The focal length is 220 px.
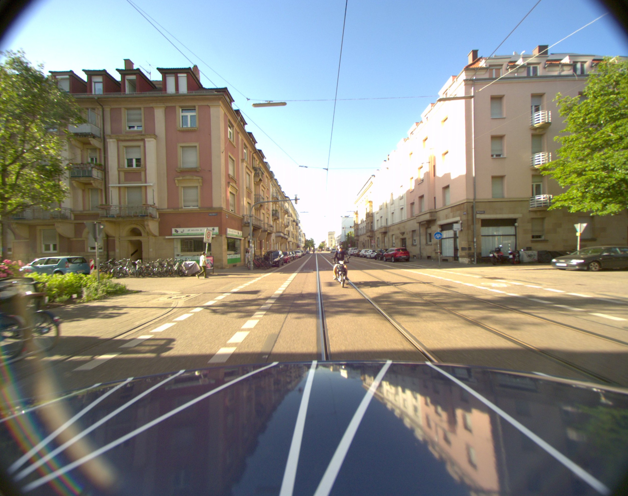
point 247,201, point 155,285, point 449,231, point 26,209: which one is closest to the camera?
point 26,209

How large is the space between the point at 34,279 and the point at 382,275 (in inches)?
601

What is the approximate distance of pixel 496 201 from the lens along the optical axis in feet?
58.4

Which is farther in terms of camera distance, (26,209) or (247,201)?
(247,201)

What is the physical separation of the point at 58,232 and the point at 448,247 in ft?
111

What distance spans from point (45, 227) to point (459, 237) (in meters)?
34.4

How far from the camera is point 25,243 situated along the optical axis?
18194 mm

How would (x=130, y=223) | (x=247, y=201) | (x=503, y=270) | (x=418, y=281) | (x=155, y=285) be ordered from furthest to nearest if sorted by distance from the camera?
(x=247, y=201) → (x=130, y=223) → (x=503, y=270) → (x=155, y=285) → (x=418, y=281)

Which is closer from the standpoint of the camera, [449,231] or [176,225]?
[176,225]

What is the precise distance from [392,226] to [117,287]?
112 feet

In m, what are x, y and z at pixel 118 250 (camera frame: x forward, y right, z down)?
(17.87, -15.97, -0.01)

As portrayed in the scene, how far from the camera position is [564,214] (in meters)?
17.8

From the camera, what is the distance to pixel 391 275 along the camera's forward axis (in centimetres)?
1313

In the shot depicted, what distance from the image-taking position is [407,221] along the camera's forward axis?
97.8 ft

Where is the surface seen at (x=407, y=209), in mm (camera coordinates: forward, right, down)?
(29491, 12315, -5410)

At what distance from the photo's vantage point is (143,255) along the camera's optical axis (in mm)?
17864

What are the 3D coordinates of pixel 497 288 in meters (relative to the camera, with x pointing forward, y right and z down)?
(8.26, 6.81, 1.42)

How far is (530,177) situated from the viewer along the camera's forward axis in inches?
696

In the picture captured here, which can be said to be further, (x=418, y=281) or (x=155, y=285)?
(x=155, y=285)

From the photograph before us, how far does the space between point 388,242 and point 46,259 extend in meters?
39.7

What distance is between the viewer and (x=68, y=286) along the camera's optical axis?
8.13m

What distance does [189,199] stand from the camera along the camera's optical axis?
1823cm

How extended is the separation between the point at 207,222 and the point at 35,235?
13.9 m
